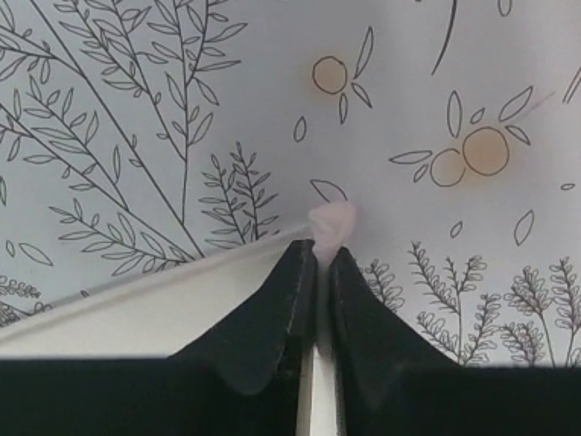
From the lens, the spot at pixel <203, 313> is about 16.1 cm away.
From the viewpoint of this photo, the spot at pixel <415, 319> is 16.3 cm away.
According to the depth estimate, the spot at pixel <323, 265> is 15.2 cm from the camera.
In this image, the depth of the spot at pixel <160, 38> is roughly 13.1 cm.
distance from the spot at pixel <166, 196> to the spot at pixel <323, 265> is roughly 4.2 cm
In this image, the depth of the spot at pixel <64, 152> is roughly 14.3 cm.
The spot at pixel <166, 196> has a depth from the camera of 14.7 cm.
